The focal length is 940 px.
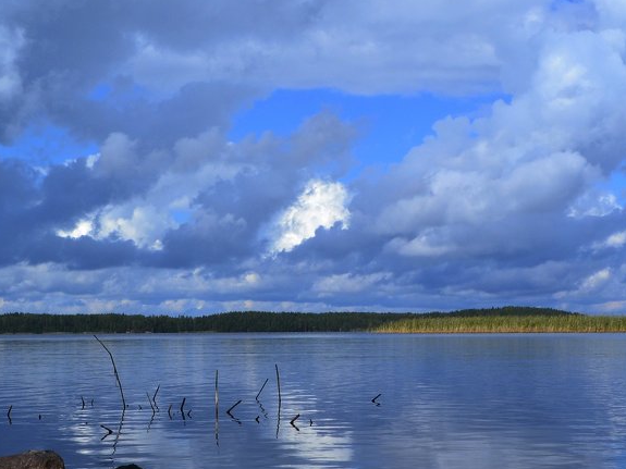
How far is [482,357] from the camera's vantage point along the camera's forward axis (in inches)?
3053

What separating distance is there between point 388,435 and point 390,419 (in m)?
4.48

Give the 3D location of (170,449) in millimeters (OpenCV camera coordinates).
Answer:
(-4110, 6225, 26694)

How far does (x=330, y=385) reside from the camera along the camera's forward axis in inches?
1926

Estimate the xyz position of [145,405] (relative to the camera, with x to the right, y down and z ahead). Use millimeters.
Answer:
(-7054, 7212, 39083)

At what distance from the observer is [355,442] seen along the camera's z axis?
27.3 metres

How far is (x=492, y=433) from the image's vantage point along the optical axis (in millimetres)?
28564

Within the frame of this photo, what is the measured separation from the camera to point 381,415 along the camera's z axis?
112ft

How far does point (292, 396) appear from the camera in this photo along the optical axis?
4273 cm

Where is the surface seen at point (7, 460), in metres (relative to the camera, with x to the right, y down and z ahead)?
(-6.26, 4.64, 18.88)

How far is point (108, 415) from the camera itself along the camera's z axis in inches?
1383

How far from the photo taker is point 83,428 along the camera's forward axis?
3126 cm

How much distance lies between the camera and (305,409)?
36787mm
